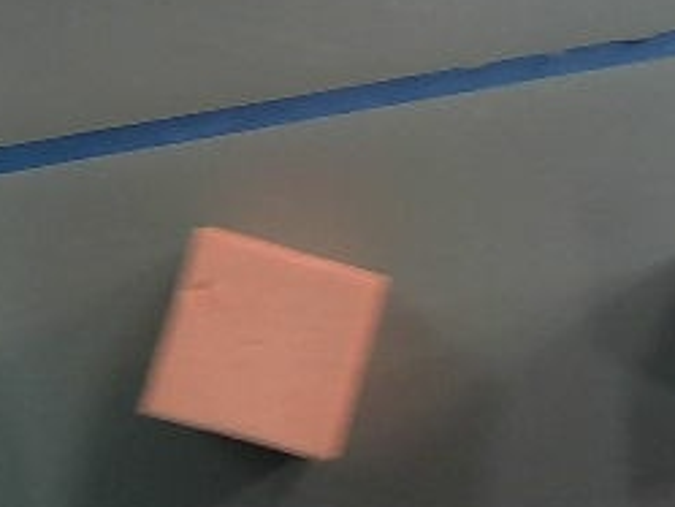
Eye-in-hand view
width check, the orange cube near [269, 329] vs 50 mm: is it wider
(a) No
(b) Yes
b
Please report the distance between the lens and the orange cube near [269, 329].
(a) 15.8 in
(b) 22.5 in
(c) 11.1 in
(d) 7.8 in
a
